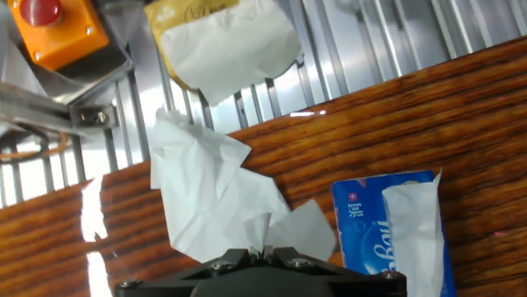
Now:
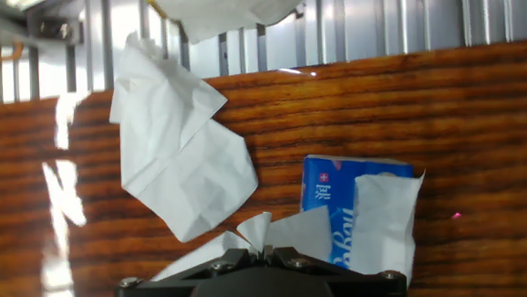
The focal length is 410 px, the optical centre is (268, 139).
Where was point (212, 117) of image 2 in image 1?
[241, 165]
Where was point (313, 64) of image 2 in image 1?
[320, 102]
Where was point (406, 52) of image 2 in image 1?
[400, 75]
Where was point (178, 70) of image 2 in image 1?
[204, 131]
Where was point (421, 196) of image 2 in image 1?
[446, 196]
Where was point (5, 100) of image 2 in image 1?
[57, 188]
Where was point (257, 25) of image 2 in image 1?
[265, 79]
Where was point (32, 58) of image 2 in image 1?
[75, 146]
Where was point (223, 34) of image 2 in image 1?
[238, 92]
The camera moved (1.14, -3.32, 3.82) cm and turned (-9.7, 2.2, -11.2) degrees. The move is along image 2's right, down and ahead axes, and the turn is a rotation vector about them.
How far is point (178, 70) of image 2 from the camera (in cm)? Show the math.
Same point in image 1: (204, 131)
Lens distortion: small
Corrected for the turn = (204, 131) rotated by (9.7, -2.2, 11.2) degrees = (196, 46)
Disparity in y = 46 - 70 = -24 px
Pixels from centre = 46 - 139 = -93 px
Depth = (focal length * move down - pixels from centre * move ahead) / disparity = (410 * (-3.32) - (-93) * 3.82) / (-24) = (-1361.2 - (-355.26)) / (-24) = -1005.94 / (-24) = 41.9 cm
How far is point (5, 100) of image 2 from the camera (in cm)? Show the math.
Same point in image 1: (57, 188)
Lens distortion: small
Corrected for the turn = (57, 188) rotated by (9.7, -2.2, 11.2) degrees = (37, 75)
Disparity in x = 37 - 5 = 32 px
Pixels from centre = 37 - 268 = -231 px
Depth = (focal length * move right - pixels from centre * move ahead) / disparity = (410 * 1.14 - (-231) * 3.82) / 32 = (467.4 - (-882.42)) / 32 = 1349.82 / 32 = 42.2 cm
